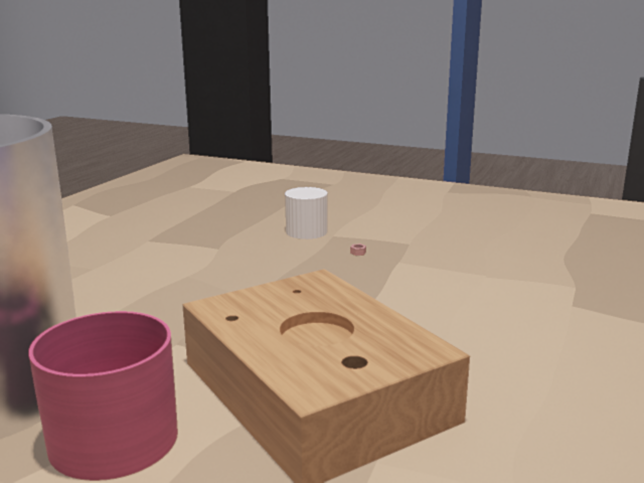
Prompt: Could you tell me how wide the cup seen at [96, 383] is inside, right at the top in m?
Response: 0.05 metres

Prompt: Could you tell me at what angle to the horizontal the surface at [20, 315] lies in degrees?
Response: 89°

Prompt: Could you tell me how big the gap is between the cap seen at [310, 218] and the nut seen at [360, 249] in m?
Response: 0.04 metres

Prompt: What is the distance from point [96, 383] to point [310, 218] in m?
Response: 0.27 metres

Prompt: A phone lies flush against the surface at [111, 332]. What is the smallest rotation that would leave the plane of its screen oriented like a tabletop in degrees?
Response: 90°

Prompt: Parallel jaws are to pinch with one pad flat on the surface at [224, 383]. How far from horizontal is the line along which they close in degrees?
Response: 0°

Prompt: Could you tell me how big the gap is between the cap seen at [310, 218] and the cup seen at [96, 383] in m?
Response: 0.22 metres

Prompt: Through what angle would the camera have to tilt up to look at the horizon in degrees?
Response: 20°

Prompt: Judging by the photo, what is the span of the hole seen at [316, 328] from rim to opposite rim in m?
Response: 0.03 metres

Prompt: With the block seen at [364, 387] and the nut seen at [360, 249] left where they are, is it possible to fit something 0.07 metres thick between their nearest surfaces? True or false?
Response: True

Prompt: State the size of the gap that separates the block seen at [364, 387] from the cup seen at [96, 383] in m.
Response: 0.02 metres

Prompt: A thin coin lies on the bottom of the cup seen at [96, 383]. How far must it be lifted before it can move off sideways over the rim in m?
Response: 0.04 metres

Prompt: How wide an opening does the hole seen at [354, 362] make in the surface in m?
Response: 0.01 metres

